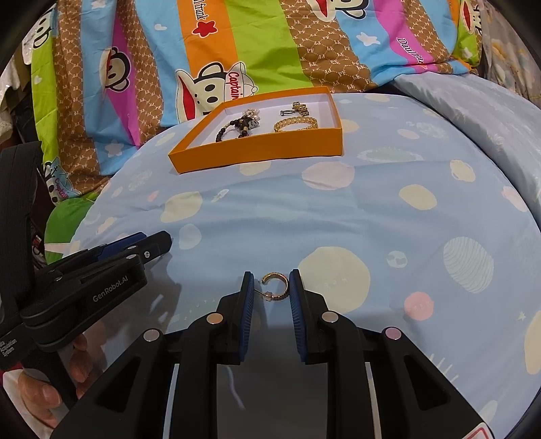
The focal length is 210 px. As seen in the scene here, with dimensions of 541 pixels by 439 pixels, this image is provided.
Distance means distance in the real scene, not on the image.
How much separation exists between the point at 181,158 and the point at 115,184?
0.679 feet

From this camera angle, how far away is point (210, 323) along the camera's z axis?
7.4cm

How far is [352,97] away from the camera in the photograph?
1.055ft

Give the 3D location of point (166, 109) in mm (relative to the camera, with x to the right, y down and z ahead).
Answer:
(-289, -322, 458)

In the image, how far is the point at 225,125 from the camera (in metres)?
0.332

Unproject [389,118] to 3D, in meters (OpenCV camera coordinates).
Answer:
(0.172, -0.159, 0.242)

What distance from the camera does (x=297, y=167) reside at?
20.0 cm

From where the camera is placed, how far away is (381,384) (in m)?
0.052

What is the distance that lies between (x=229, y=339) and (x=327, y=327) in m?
0.038

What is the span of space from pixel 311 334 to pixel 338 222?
0.306ft

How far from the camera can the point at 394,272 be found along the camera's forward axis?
0.367ft

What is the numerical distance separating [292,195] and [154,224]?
14.6 cm

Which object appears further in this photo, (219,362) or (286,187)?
(286,187)

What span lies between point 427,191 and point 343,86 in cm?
37.5

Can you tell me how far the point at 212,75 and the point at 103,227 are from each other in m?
0.434

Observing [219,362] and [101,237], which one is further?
[101,237]

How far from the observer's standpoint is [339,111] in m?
0.280

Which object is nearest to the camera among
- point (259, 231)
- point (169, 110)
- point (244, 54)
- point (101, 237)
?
point (259, 231)

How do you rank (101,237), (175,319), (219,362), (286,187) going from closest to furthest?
1. (219,362)
2. (175,319)
3. (286,187)
4. (101,237)

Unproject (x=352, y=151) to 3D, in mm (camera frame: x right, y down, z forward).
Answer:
(85, -81, 202)

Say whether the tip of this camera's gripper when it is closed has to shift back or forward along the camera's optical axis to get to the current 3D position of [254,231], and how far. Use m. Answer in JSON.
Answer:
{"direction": "forward", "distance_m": 0.031}

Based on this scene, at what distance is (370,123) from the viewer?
239 millimetres

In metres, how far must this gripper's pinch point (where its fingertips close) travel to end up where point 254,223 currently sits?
0.055

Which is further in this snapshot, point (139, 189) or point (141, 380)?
point (139, 189)

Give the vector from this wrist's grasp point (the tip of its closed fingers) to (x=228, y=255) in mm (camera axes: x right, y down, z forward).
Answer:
(-33, -16, 21)

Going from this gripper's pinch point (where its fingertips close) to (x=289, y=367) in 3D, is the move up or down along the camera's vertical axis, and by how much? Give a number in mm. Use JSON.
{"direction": "down", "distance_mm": 37}

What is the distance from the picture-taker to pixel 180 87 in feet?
1.394
